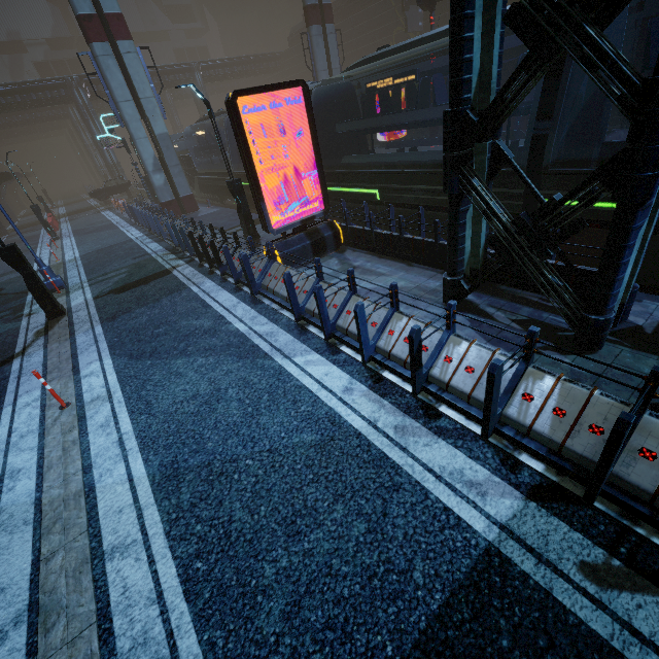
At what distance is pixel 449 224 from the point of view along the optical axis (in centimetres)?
641

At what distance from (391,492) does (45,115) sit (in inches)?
2581

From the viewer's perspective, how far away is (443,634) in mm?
2961

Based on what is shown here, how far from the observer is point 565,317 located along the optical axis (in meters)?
5.47

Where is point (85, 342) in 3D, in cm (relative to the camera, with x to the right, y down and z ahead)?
(-680, 36, 920)

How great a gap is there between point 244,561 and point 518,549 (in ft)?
9.72

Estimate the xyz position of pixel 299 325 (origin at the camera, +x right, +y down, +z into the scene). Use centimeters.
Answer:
(-72, -9, 781)

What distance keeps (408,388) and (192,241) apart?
1071cm

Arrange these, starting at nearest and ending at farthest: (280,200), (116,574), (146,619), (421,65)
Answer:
(146,619) < (116,574) < (280,200) < (421,65)

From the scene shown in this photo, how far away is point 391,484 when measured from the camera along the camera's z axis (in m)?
4.20

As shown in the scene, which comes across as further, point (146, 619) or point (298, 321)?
point (298, 321)

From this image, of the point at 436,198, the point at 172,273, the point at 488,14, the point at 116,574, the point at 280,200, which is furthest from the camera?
the point at 280,200

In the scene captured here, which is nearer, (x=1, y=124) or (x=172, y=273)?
(x=172, y=273)

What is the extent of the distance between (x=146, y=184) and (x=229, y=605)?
98.1 ft

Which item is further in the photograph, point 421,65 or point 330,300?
point 421,65

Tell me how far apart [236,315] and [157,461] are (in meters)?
4.40

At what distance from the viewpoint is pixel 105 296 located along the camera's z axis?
39.5 ft

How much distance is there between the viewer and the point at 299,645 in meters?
3.08

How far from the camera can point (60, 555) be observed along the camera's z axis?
4215mm

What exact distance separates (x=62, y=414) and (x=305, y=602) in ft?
20.3

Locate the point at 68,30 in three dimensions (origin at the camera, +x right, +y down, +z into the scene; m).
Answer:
(-48.00, -55.01, 60.59)

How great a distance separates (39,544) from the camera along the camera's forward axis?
4.44 meters

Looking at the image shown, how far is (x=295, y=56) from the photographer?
4453 cm
